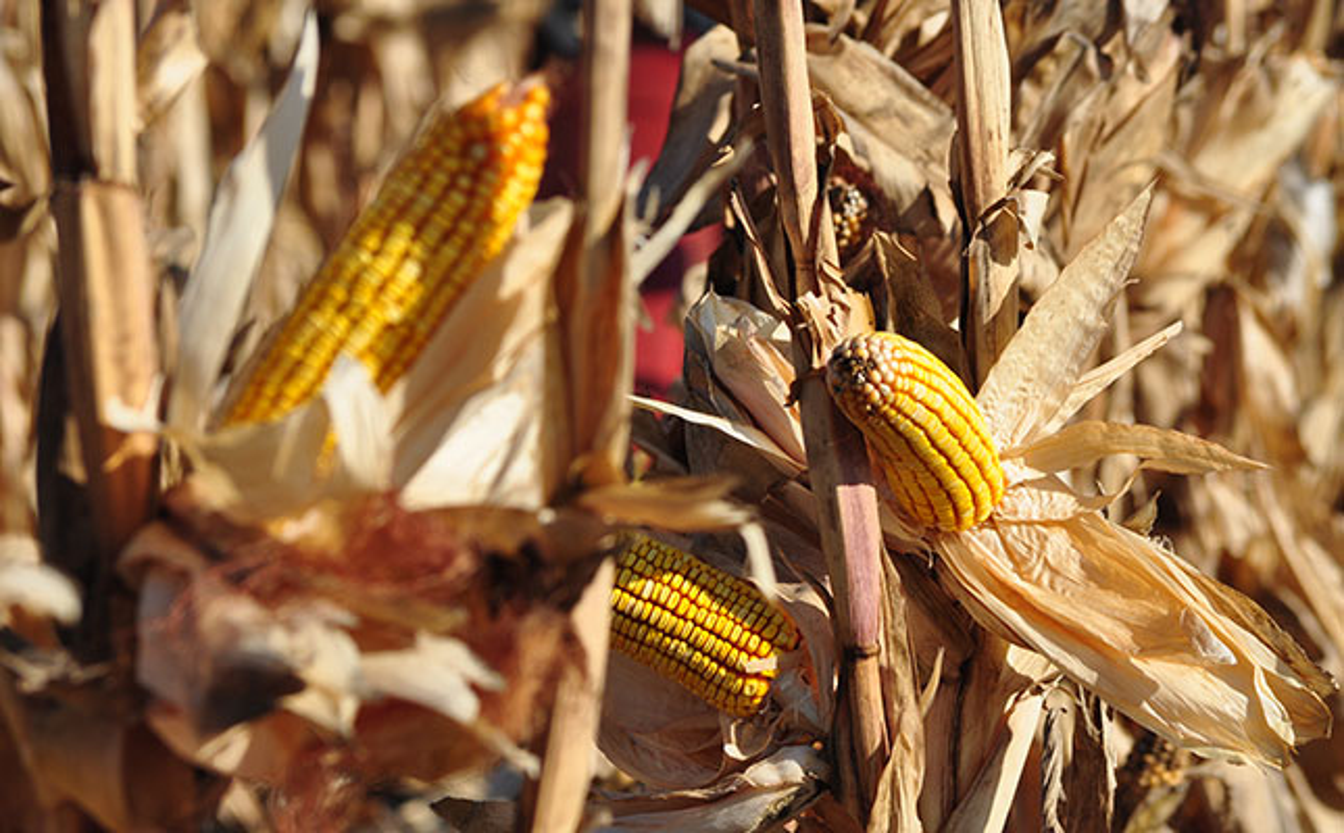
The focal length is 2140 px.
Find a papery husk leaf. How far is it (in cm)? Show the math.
Pixel: (238, 240)
Endpoints: (176, 423), (313, 15)
Apparent size = sqrt((313 - 176)^2 + (423 - 15)^2) = 430 px
Physical size ≈ 15.3 cm
Distance from the camera = focal length * physical size / apparent size = 2140 * 15.3 / 430 = 76.1 cm
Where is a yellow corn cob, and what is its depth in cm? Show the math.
Pixel: (409, 253)
Endpoints: (230, 423), (546, 90)
Apparent size = sqrt((546 - 230)^2 + (423 - 90)^2) = 459 px
Physical size ≈ 16.1 cm
Distance from the camera = focal length * physical size / apparent size = 2140 * 16.1 / 459 = 75.1 cm
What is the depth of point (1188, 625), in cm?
90.2
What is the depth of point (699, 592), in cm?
93.2
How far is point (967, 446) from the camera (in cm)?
87.6
